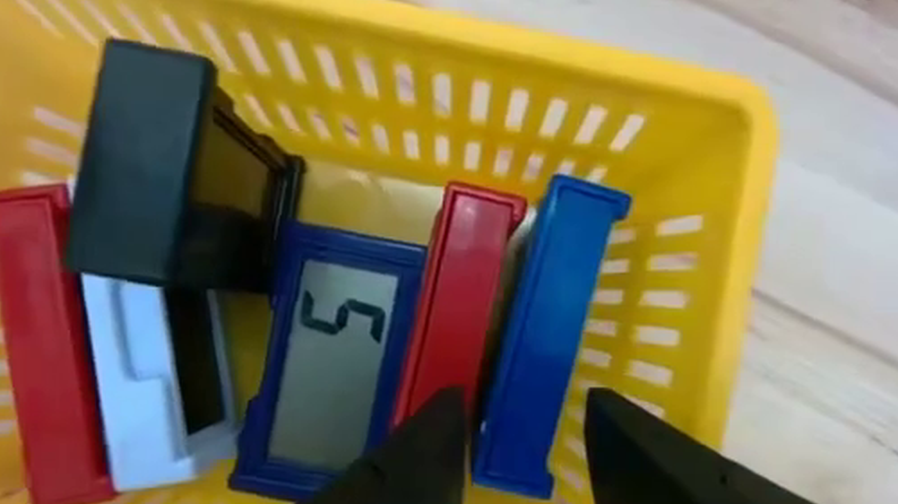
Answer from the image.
Q1. Is the list [the red charger at 27,210, the blue block at 585,207] already sorted by image x from smallest to largest, with x growing rightward? Answer in JSON.
A1. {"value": "yes"}

Q2. Does a rightward nudge carry the blue block at 585,207 away from the centre or toward the centre of the image? Answer in JSON.
A2. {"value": "away from the centre"}

